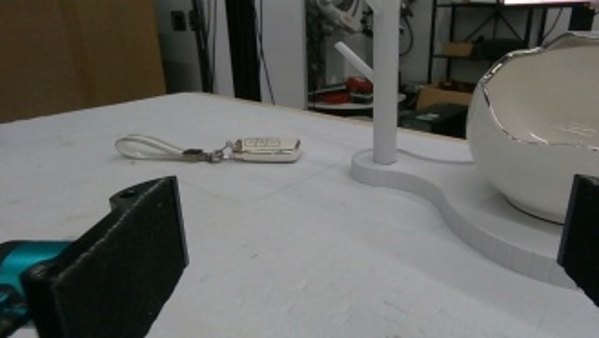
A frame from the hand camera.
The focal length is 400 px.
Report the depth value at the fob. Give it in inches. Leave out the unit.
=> 15.4
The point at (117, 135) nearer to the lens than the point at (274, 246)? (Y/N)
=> N
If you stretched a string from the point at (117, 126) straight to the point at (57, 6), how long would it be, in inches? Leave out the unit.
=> 61.9
